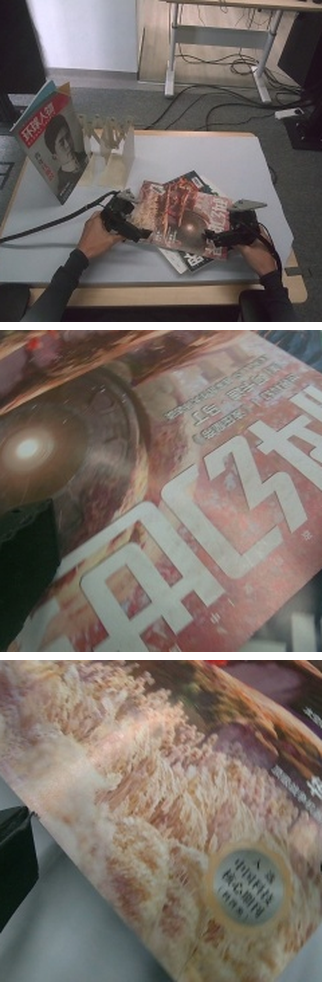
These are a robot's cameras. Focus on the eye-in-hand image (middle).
(1) Depth estimate for the cover at pixel (214,525), please. Roughly is fine. Spell it out.
Solution: Eighty-seven millimetres
(2) depth from camera for the surface at (166,605)
Roughly is fine. Spell it out.
Solution: Seventy-eight millimetres
(3) Which lies at a shorter distance from the camera: the surface at (255,391) or the surface at (12,370)?
Solution: The surface at (255,391)
(4) what is distance of the surface at (179,585) to the camera
Roughly is fine. Spell it out.
Solution: Eighty millimetres
